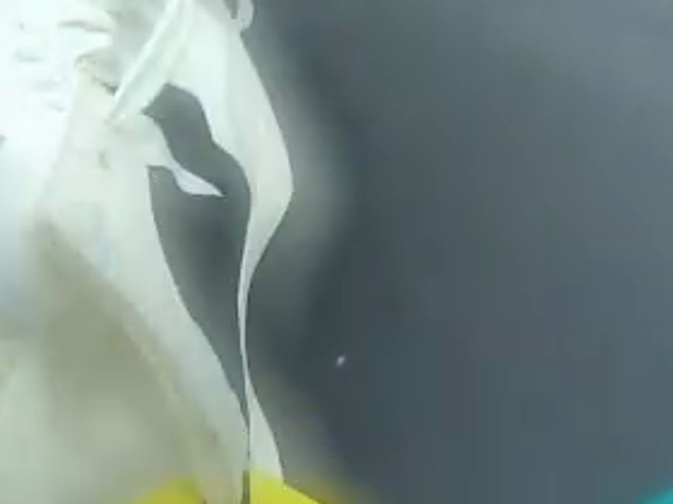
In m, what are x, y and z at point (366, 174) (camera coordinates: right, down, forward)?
(0.013, -0.034, 0.219)

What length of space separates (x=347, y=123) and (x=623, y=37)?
0.26m

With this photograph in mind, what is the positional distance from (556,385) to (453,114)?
138mm

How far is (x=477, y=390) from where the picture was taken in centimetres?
20.6

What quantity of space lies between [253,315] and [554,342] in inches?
5.55

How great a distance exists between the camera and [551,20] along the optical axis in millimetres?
294

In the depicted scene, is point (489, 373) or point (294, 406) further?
point (489, 373)

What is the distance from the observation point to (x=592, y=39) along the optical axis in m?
0.30

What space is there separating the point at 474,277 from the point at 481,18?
0.16 metres

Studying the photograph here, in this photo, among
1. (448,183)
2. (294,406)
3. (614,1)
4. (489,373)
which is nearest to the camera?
(294,406)

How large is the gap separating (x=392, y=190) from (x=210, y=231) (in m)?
0.08

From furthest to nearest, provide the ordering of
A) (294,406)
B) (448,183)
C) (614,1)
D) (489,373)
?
(614,1) → (448,183) → (489,373) → (294,406)

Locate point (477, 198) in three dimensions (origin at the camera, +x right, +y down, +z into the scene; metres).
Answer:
(0.067, -0.026, 0.232)

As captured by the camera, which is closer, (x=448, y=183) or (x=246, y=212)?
(x=246, y=212)

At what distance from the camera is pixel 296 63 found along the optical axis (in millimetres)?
228

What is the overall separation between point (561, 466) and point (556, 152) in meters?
0.16

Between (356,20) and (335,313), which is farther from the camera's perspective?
(356,20)

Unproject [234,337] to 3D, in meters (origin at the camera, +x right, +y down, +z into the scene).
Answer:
(-0.038, 0.032, 0.186)

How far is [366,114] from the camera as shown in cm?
22.9

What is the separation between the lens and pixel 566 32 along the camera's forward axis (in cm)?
29.5

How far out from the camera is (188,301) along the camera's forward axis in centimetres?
18.5

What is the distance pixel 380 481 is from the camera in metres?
0.18

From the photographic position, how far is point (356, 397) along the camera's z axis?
19.2 centimetres
